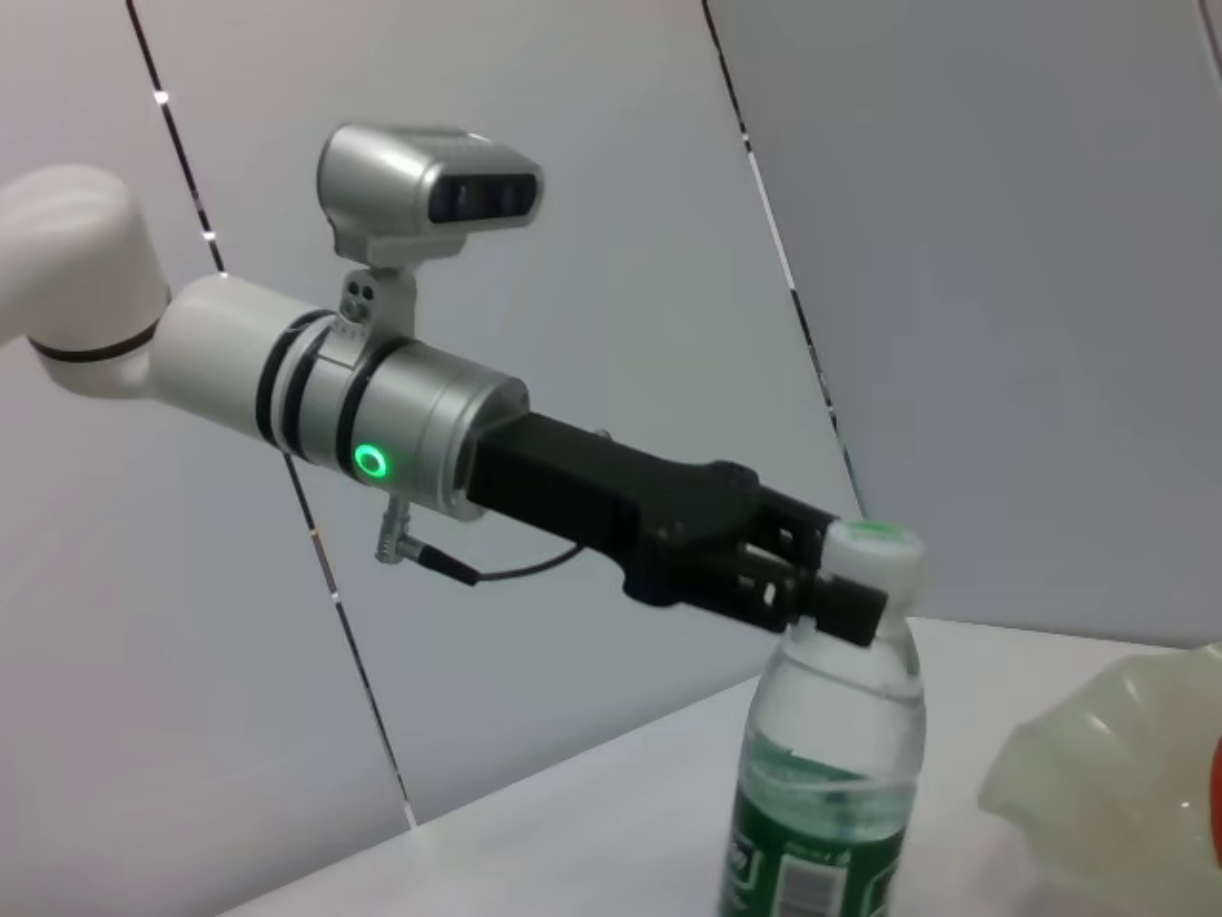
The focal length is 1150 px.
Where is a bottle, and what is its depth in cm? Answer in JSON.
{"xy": [833, 746], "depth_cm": 39.0}
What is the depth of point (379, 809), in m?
0.82
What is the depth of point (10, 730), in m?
0.75
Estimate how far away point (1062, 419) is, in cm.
70.3
